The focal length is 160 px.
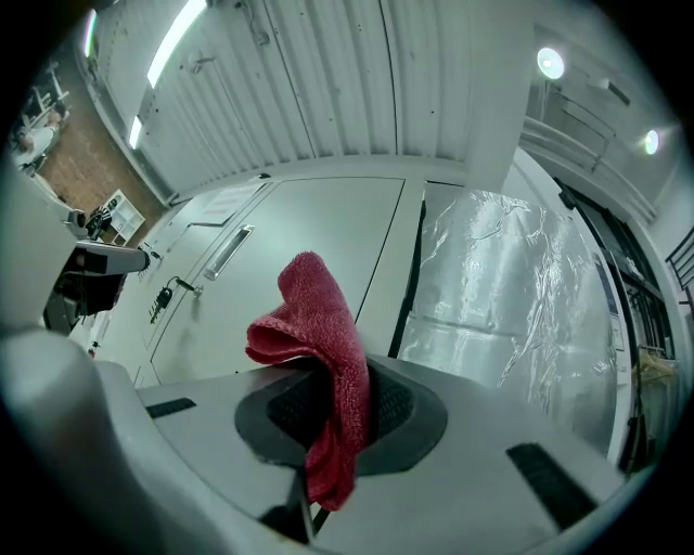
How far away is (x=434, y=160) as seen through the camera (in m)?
0.93

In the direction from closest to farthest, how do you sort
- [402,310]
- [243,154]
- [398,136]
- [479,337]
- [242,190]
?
[402,310]
[479,337]
[242,190]
[398,136]
[243,154]

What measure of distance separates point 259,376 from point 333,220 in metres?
0.18

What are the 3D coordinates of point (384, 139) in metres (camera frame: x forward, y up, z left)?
(0.987, 0.996, -0.276)

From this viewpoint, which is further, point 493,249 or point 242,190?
point 242,190

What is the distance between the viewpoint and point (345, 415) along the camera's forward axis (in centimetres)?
6.7

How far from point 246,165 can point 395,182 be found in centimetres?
223.2

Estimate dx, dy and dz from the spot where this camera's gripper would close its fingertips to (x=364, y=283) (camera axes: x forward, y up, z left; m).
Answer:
(0.039, 0.045, -0.023)

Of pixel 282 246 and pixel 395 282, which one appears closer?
pixel 395 282

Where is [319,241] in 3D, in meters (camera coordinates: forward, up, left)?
(0.188, 0.039, 0.032)

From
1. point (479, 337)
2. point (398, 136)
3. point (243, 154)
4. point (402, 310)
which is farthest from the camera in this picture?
point (243, 154)

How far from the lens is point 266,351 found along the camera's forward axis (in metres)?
0.08

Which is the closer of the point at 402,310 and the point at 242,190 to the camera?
the point at 402,310

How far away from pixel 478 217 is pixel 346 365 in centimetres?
34.0

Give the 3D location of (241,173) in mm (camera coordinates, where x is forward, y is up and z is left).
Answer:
(1702, 1300, 1365)

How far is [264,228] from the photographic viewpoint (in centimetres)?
23.0

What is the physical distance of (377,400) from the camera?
0.07 metres

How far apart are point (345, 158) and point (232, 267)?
1351mm

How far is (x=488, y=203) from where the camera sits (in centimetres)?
26.3

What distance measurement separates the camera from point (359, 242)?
6.89 inches

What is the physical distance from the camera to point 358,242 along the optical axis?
17.5 centimetres

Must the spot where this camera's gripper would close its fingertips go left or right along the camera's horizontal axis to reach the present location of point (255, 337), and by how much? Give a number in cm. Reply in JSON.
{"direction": "left", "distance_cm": 4.5}

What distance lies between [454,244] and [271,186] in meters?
0.38

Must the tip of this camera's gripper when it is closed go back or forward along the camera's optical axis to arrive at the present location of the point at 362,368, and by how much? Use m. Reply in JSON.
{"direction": "back", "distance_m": 0.033}

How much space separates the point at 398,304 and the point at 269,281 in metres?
0.14

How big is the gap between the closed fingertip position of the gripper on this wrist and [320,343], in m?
0.04

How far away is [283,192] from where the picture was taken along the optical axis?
28.6 cm
